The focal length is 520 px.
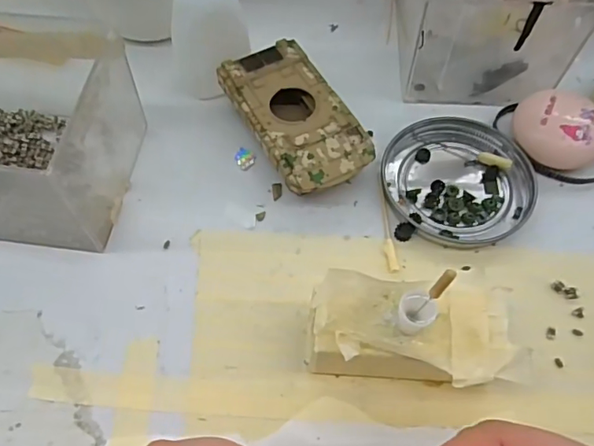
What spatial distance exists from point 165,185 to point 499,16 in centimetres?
19.3

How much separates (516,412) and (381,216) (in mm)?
110

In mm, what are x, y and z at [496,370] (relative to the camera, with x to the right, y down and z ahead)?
(77, 57, 202)

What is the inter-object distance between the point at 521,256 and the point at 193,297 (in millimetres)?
164

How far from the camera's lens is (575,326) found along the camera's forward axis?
0.805 feet

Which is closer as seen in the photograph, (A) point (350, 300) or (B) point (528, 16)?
(A) point (350, 300)

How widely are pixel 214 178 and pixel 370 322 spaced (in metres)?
0.126

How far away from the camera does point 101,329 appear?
0.245 metres

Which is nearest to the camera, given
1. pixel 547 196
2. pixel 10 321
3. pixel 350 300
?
pixel 350 300

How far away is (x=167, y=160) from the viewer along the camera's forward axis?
0.971ft

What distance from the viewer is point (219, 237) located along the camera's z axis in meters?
0.269

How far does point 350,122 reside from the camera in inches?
10.97

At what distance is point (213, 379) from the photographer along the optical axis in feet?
0.761

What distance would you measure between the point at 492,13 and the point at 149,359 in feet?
0.769

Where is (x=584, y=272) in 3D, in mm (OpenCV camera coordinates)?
(141, 24, 259)

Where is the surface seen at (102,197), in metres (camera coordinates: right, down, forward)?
(-0.103, -0.013, 0.276)

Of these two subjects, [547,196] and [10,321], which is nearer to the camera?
[10,321]

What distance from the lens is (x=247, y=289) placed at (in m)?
0.252

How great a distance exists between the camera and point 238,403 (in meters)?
0.227

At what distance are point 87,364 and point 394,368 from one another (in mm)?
139

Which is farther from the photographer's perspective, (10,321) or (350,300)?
(10,321)

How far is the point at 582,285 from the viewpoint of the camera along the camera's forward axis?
0.838 feet

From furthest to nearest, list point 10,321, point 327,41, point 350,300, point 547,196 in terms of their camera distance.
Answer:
point 327,41
point 547,196
point 10,321
point 350,300
